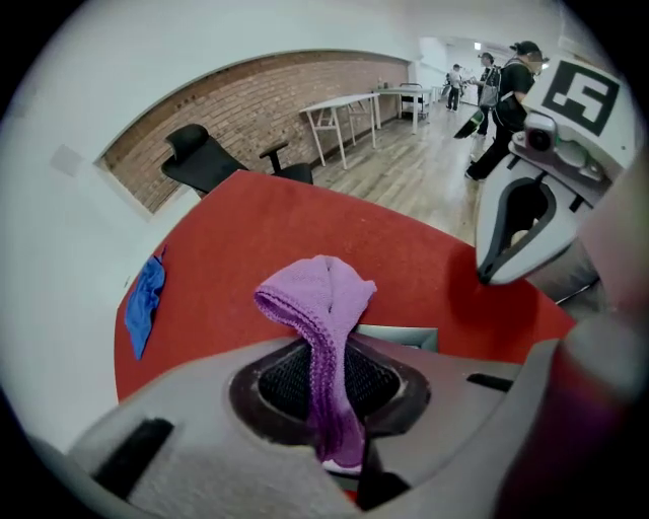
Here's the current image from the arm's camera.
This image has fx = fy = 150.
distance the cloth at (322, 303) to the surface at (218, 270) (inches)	8.7
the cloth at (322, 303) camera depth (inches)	4.0
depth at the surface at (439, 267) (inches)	5.8
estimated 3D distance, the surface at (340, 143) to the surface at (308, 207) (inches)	66.7
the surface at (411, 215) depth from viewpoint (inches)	45.1
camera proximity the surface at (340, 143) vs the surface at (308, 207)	surface at (308, 207)
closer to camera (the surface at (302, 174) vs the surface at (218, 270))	surface at (218, 270)
